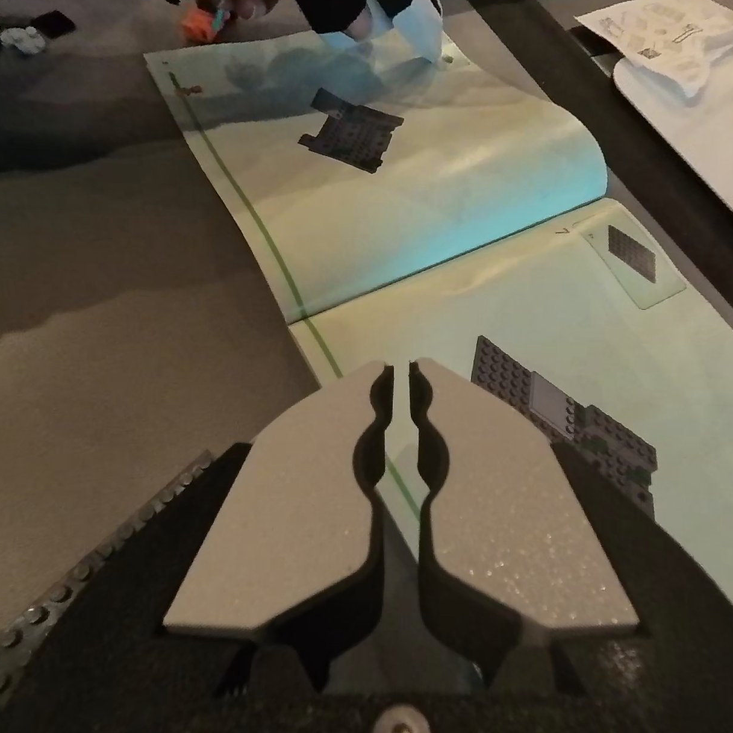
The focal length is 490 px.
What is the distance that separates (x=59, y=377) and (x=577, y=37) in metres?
0.361

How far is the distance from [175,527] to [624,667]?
6.7 cm

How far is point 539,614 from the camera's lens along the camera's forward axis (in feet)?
0.201

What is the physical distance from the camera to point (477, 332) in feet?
0.669

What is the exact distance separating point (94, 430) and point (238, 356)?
58mm

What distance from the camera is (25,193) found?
239 mm

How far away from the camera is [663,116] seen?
0.281 metres

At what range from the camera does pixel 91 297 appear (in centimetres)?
21.2

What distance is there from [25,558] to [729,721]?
19.0 cm

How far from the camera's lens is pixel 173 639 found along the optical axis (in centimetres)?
6.2

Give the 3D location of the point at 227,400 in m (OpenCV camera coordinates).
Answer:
(-0.052, 0.014, 0.191)

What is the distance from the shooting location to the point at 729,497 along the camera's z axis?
173 mm

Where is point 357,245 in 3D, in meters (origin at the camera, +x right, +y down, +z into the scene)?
(-0.003, -0.050, 0.209)

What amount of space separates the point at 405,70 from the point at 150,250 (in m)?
0.183

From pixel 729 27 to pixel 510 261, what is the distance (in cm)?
25.3

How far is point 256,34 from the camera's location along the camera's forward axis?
1.010 ft

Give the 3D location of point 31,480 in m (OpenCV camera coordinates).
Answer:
(-0.115, 0.041, 0.175)

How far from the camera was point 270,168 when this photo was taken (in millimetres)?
244
